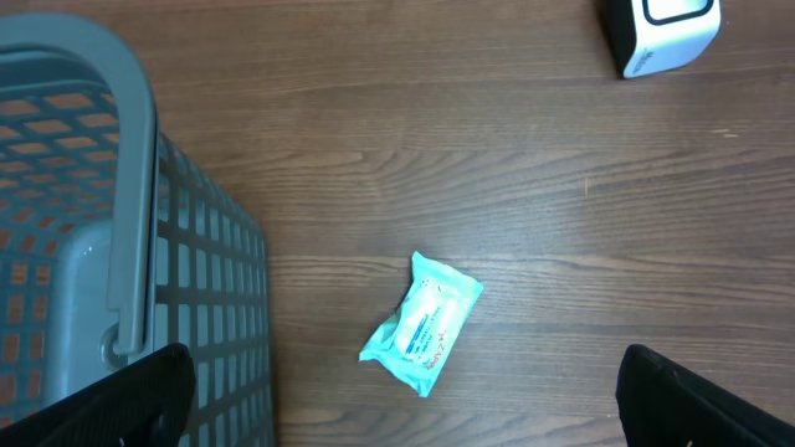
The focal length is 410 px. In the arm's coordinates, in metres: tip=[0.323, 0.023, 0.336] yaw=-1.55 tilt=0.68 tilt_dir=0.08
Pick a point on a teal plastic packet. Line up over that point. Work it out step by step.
Teal plastic packet: at (410, 343)
Spot straight below the gripper: (411, 328)
Gap right in the image: about -0.001 m
Gap up in the image: about -0.014 m
Image right, in the arm's axes = (cos(yaw), sin(yaw)) = (cos(-1.55), sin(-1.55)) = (0.021, -1.000)
Image up, in the arm's axes = (-sin(yaw), cos(yaw)) = (1.000, 0.021)
Move = gap right * image right + gap up * image up = -0.001 * (0.021, -1.000) + (-0.014) * (1.000, 0.021) = (-0.014, 0.001) m
Target = tip + move = (0.323, 0.023) + (-0.014, 0.001) = (0.309, 0.024) m
Distance to move = sqrt((-0.014)^2 + 0.001^2) = 0.014 m
Lined up already (within 0.02 m)? 0.014 < 0.02, so yes
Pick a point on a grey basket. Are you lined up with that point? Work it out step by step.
Grey basket: at (133, 277)
Spot straight below the gripper: (411, 328)
Gap right in the image: about -0.113 m
Gap up in the image: about 0.026 m
Image right, in the arm's axes = (cos(yaw), sin(yaw)) = (cos(-1.55), sin(-1.55)) = (0.021, -1.000)
Image up, in the arm's axes = (-sin(yaw), cos(yaw)) = (1.000, 0.021)
Move = gap right * image right + gap up * image up = -0.113 * (0.021, -1.000) + 0.026 * (1.000, 0.021) = (0.024, 0.114) m
Target = tip + move = (0.323, 0.023) + (0.024, 0.114) = (0.347, 0.137) m
Distance to move = sqrt(0.024^2 + 0.114^2) = 0.116 m
Lined up (within 0.02 m)? 0.116 >= 0.02, so no
